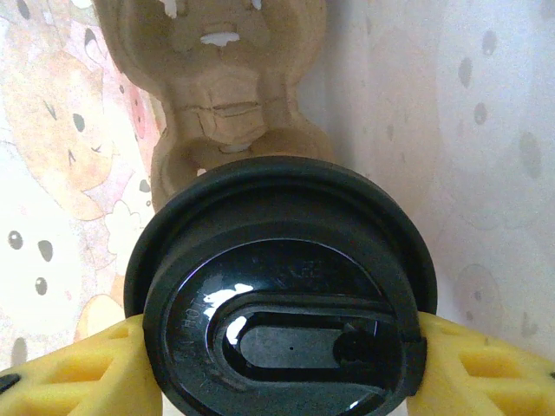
> What's nearer the camera in this picture, pixel x=272, y=48 or pixel x=149, y=399?
(A) pixel x=272, y=48
(B) pixel x=149, y=399
B
> What depth would a depth sensor at the camera report for pixel x=445, y=331?
(A) 8 centimeters
(B) 3 centimeters
(C) 14 centimeters
(D) 5 centimeters
A
> How far would I have to move to get from pixel x=149, y=399 to pixel x=81, y=345 in a straight line in centimetres? No need to be exact.
2 centimeters
> Estimate the camera's range to pixel x=319, y=402.
(A) 4 centimeters
(B) 8 centimeters
(C) 2 centimeters
(D) 1 centimeter
B
> In this picture, how far from the camera is pixel x=197, y=157?
(A) 30 centimeters
(B) 19 centimeters
B
> What distance separates pixel x=321, y=269 from the camera?
(A) 8 centimeters
(B) 16 centimeters
A
> Pixel x=445, y=331 to pixel x=319, y=402, how far?
(A) 4 centimeters
(B) 2 centimeters
(C) 1 centimeter
A
